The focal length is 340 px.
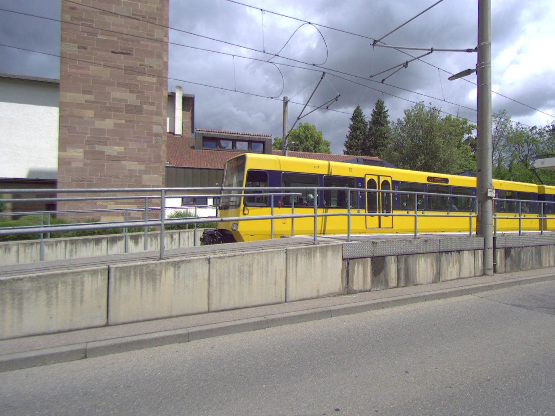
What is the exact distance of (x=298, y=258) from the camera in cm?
536

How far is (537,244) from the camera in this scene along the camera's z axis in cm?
871

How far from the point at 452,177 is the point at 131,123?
17.2 m

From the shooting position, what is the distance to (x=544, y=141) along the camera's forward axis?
52.4 m

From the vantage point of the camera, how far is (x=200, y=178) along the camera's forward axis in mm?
23721

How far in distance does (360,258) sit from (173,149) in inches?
982

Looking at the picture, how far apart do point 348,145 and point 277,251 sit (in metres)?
45.1

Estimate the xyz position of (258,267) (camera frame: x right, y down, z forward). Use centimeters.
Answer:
(-27, 84, 506)

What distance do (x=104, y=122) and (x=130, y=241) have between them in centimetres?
977

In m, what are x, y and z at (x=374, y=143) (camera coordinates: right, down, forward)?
(13.12, -8.39, 45.41)

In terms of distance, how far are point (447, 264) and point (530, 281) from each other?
2.04 metres

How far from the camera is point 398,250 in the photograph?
637 centimetres

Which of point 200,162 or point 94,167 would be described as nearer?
point 94,167

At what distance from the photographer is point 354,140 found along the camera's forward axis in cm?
4671

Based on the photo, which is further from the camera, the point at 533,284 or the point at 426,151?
the point at 426,151

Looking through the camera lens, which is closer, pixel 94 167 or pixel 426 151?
pixel 94 167

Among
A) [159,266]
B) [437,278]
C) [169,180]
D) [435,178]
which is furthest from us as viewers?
[169,180]

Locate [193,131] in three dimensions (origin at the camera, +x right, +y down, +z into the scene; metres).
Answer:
(-7.28, -6.35, 30.33)

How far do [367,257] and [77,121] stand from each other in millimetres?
18739

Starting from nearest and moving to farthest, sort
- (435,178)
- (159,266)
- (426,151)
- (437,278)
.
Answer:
(159,266)
(437,278)
(435,178)
(426,151)

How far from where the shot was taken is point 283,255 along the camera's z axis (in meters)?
5.25

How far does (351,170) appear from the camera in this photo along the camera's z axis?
42.2ft

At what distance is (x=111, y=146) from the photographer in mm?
19431
